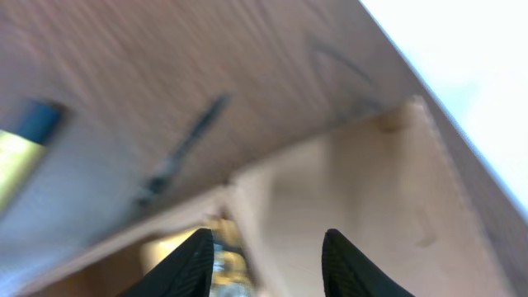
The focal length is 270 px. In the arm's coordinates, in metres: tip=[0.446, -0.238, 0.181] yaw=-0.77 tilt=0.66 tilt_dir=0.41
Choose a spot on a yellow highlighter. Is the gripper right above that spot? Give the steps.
Yellow highlighter: pixel (25, 140)
Going straight down, the gripper lands at: (212, 207)
Gap right in the picture: about -0.160 m
Gap up in the picture: about 0.056 m
Picture right, in the arm's axes = (cos(yaw), sin(yaw)) = (cos(-0.77), sin(-0.77)) = (0.718, -0.696)
Picture up, in the arm's axes = (-sin(yaw), cos(yaw)) = (0.696, 0.718)
Move = gap right * picture right + gap up * picture up = -0.160 * (0.718, -0.696) + 0.056 * (0.696, 0.718) = (-0.076, 0.152) m
New position = tip + move = (0.446, -0.238) + (-0.076, 0.152) = (0.370, -0.086) m
Distance to move = sqrt((-0.076)^2 + 0.152^2) = 0.170 m
Lined up (within 0.02 m)? 0.170 >= 0.02, so no
